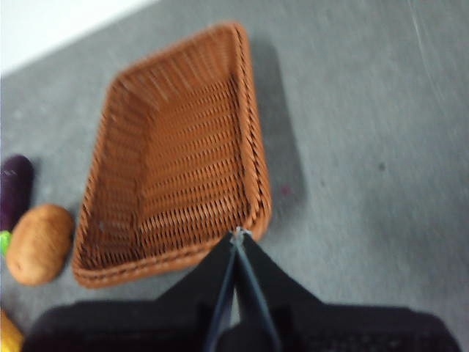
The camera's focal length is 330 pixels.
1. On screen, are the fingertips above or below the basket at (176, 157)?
below
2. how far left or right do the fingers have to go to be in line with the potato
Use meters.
0.213 metres to the left
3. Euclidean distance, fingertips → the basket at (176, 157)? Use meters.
0.274 metres
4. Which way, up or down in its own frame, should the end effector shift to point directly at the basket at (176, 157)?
down
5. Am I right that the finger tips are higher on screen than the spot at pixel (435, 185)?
no
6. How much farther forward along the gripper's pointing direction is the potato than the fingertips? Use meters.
0.190 metres
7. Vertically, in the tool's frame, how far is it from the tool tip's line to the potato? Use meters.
0.124 metres down
